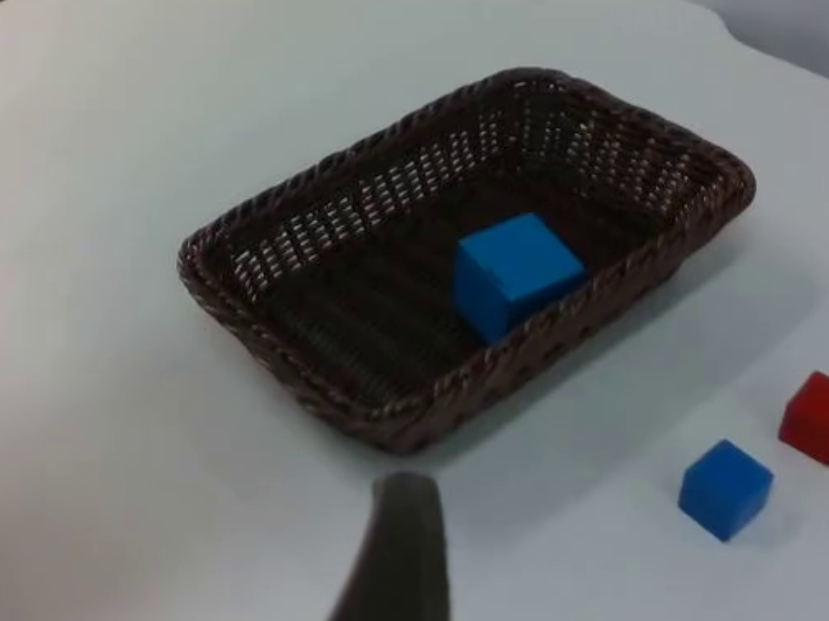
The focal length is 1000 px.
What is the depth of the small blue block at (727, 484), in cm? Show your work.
Real size: about 4.0 cm
Opposite edges: (699, 521), (750, 456)
Apparent size = sqrt((750 - 699)^2 + (521 - 456)^2) = 83 px
Depth = focal length * real size / apparent size = 1000 * 4.0 / 83 = 48.2 cm
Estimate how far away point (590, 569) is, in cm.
48.6
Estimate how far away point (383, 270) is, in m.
0.641
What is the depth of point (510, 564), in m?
0.494
